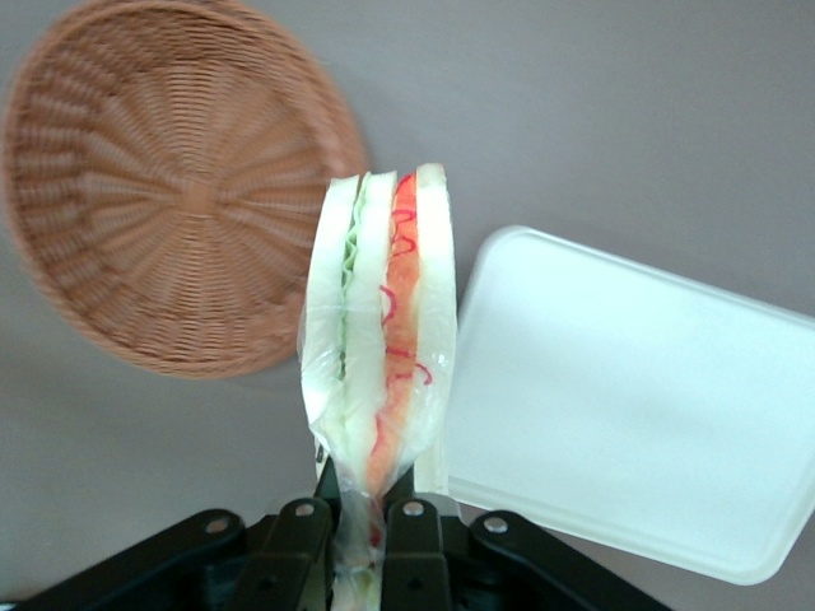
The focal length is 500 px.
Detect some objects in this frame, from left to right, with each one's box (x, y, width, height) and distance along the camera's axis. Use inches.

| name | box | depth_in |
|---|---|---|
| brown wicker basket | [4, 0, 363, 378] | 16.2 |
| white plastic tray | [446, 228, 369, 356] | 17.9 |

